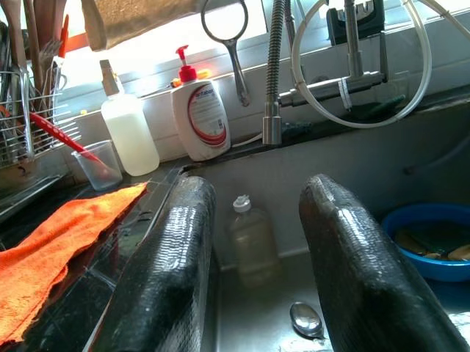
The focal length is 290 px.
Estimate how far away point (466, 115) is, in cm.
48.9
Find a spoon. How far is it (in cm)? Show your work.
Position in the image: (308, 320)
Edges: (303, 303), (309, 338)
Span in the image = sqrt((309 - 303)^2 + (338 - 303)^2) = 36 px
True span: about 5.5 cm
Distance from the camera = focal length * true span / span in the image = 290 * 5.5 / 36 = 44.3 cm
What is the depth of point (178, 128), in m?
0.503
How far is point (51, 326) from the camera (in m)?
0.222
